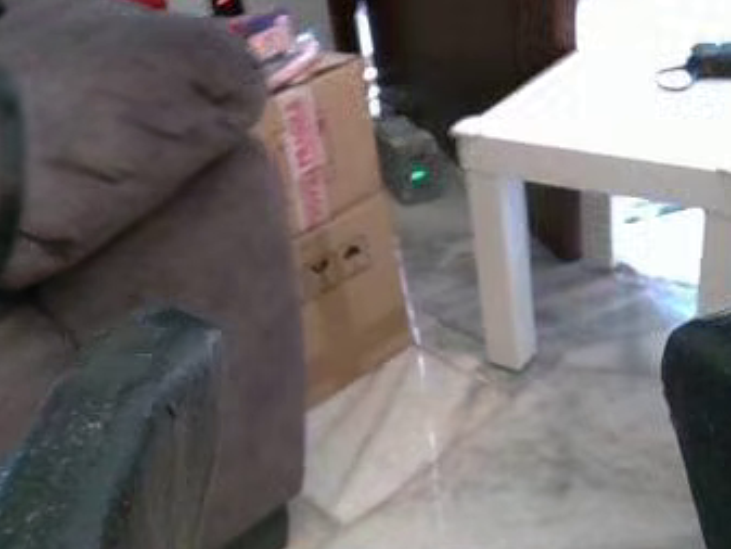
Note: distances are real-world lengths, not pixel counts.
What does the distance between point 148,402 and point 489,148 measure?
94.1 centimetres

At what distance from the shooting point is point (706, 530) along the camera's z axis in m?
0.093

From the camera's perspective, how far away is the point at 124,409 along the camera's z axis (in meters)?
0.073

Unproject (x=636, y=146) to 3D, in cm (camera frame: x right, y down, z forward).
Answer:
(27.7, -13.1, 89.4)

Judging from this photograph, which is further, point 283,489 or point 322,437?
point 322,437

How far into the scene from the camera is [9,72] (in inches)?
26.96

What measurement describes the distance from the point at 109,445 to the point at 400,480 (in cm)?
98.4

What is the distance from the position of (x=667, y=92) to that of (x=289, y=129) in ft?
1.423

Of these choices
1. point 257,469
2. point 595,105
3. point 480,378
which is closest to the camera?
point 257,469

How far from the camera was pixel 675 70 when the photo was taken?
1039mm

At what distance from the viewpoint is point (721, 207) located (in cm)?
84.7

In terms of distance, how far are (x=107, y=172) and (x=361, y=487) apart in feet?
1.761

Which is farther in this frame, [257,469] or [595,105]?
[595,105]

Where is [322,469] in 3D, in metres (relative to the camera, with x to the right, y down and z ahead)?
(-0.054, 0.238, 1.061)

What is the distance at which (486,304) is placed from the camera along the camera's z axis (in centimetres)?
112.3

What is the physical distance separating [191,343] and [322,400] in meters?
1.080

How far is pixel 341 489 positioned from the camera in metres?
1.028

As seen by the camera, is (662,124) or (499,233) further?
(499,233)

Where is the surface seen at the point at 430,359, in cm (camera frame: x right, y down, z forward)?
(8.9, 11.7, 120.6)

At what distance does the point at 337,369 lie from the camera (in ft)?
3.802

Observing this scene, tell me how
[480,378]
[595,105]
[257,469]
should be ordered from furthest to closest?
[480,378] > [595,105] > [257,469]

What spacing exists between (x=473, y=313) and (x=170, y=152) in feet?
2.302

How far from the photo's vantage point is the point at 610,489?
0.962 metres
